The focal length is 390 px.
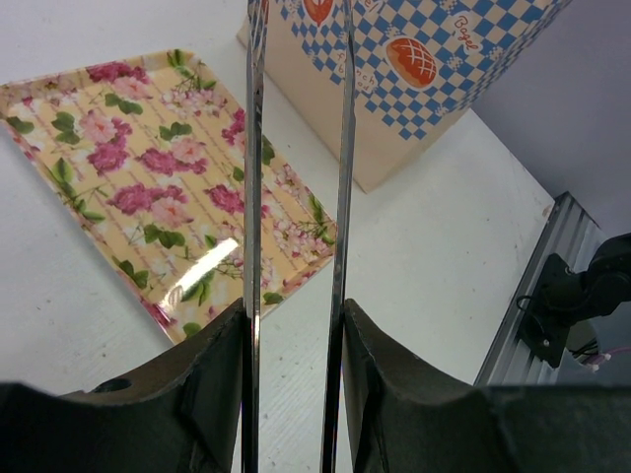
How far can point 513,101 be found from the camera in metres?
0.73

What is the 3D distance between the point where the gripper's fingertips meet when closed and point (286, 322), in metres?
0.23

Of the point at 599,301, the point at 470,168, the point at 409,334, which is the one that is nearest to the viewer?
the point at 409,334

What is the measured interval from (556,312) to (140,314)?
0.53 metres

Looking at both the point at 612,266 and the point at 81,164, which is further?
the point at 612,266

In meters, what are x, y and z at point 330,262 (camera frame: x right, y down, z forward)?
(0.010, 0.026, 0.426)

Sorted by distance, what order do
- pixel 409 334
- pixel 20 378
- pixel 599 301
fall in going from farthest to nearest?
1. pixel 599 301
2. pixel 409 334
3. pixel 20 378

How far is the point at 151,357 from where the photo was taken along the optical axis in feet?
1.00

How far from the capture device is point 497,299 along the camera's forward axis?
532 mm

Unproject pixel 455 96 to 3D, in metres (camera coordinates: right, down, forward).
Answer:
(0.124, -0.134, 0.356)

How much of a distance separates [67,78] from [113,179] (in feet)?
0.37

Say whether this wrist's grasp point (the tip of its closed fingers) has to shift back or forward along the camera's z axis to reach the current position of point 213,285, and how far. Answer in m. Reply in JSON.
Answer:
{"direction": "forward", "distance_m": 0.202}

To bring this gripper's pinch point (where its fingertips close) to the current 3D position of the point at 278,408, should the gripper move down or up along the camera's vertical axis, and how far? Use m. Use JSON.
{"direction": "down", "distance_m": 0.123}

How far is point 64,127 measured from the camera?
1.140ft

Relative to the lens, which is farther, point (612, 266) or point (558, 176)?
point (558, 176)

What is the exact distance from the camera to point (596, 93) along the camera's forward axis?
0.65 m

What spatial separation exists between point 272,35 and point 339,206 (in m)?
0.21

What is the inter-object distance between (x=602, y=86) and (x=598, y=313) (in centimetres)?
40.2

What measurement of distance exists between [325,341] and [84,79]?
35.0cm

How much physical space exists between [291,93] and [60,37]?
0.25m

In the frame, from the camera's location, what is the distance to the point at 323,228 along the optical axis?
43.7 cm

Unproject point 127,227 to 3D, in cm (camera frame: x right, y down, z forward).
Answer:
(-17.1, -1.1, 33.6)

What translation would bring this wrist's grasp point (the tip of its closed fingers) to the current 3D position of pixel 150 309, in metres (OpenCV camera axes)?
(-0.129, 0.032, 0.159)

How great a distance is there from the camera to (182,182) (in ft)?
1.24

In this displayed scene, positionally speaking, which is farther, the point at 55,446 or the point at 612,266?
the point at 612,266

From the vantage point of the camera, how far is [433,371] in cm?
8.0

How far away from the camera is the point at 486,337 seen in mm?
490
